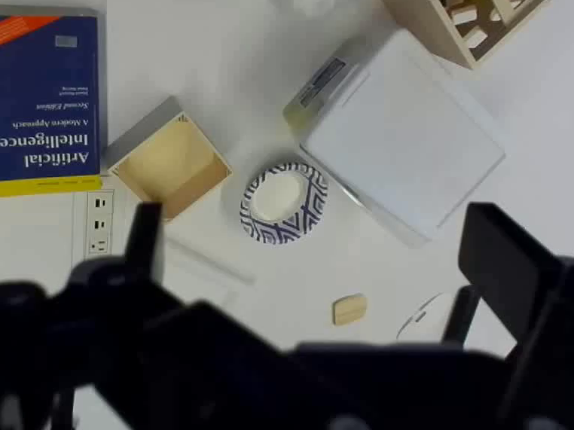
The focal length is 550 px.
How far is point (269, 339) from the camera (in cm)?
107.8
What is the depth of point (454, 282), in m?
1.158
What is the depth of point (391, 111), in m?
0.771
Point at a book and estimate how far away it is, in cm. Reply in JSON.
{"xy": [13, 52], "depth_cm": 66.7}
